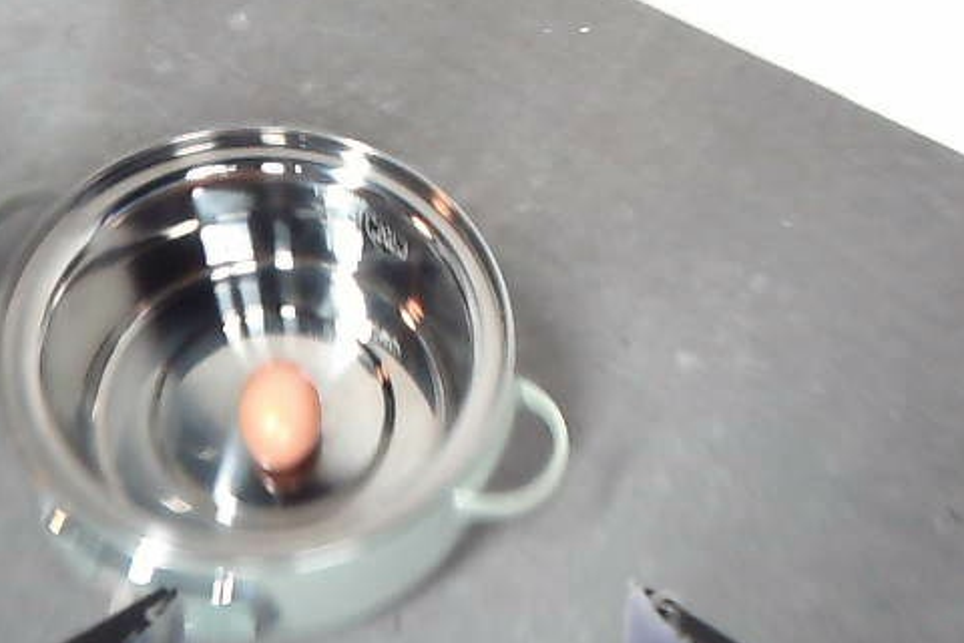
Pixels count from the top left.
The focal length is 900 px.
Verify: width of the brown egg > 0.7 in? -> yep
